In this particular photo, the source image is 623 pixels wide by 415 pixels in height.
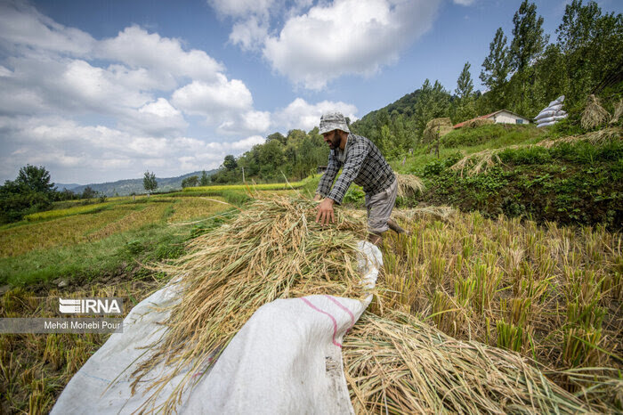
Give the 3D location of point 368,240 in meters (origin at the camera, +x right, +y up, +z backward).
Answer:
(0.58, -0.34, -2.11)

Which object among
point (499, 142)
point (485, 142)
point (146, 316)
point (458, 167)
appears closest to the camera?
point (146, 316)

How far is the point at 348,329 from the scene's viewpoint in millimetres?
1230

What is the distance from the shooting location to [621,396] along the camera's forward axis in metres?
0.74

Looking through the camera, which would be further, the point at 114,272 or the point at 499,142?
the point at 499,142

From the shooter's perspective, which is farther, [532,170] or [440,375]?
[532,170]

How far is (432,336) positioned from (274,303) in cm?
96

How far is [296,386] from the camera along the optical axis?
83 cm

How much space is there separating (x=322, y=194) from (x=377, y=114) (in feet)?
131

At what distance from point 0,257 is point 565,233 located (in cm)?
1147

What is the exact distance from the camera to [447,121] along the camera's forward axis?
11.3 m

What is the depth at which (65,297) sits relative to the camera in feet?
8.88

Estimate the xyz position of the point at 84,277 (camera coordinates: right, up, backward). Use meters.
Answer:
(-3.57, -1.10, -3.23)

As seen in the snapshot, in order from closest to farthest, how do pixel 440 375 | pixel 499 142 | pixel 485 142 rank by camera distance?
pixel 440 375
pixel 499 142
pixel 485 142

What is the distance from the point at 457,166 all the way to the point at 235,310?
5.92 meters

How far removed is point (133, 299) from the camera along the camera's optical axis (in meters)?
2.51

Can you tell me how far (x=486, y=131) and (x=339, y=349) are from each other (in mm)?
14975

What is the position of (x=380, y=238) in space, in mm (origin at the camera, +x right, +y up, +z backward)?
(834, -371, -2488)

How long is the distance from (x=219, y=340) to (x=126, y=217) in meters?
11.8

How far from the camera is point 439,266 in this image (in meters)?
1.92

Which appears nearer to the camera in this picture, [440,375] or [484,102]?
[440,375]

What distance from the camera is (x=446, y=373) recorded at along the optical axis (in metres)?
0.97

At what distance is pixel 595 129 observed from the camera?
467 centimetres
